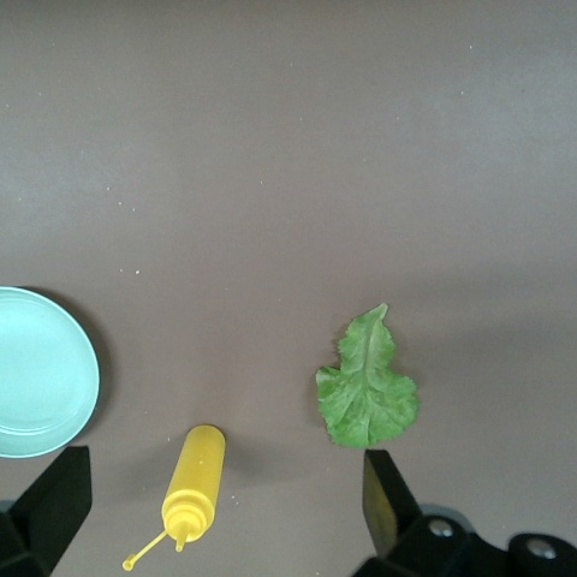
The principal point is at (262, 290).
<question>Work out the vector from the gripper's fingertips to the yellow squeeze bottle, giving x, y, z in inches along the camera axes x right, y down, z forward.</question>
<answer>(-2.1, 5.1, 9.6)</answer>
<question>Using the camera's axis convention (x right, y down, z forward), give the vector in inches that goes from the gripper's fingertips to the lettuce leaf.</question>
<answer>(5.2, 2.8, 14.6)</answer>
